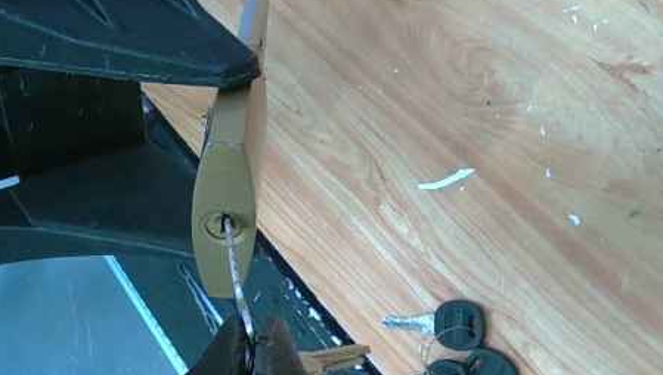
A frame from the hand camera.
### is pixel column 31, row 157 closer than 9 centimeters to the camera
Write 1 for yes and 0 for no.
0

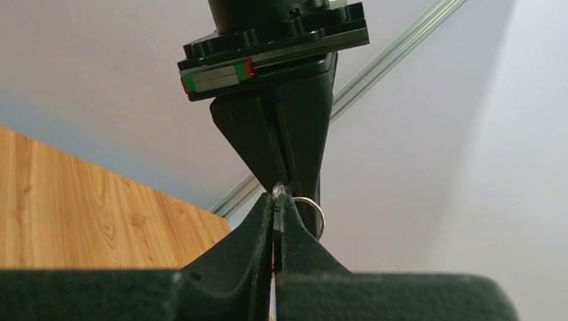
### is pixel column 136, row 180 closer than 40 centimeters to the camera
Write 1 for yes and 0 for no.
0

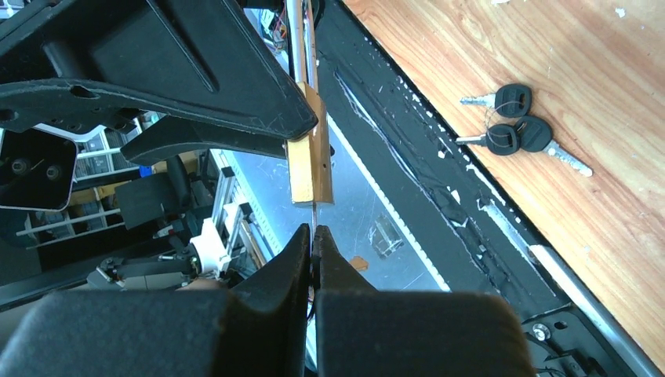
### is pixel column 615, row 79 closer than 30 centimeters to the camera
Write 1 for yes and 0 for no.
1

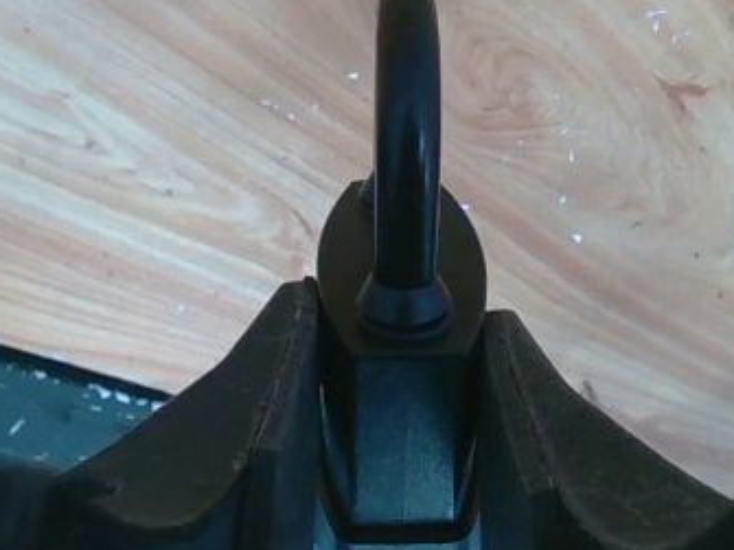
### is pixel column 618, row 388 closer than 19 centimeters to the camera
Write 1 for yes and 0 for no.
0

